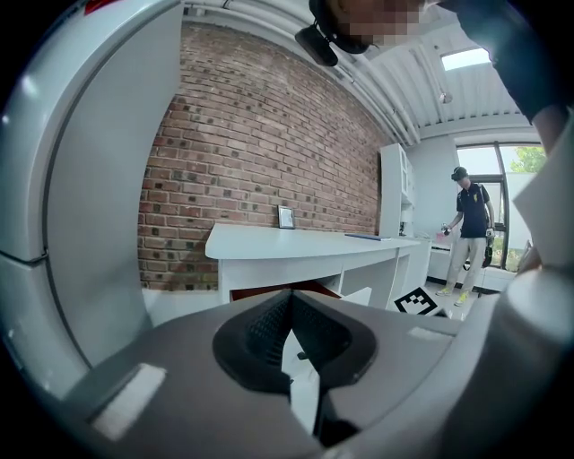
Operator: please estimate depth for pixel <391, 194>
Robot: approximately 52.8 in
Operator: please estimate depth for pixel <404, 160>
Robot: approximately 52.8 in
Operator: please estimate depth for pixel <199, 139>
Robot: approximately 22.4 in
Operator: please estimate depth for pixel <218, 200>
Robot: approximately 25.9 in
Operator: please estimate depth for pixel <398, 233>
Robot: approximately 49.8 in
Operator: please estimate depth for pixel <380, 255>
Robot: approximately 20.1 in
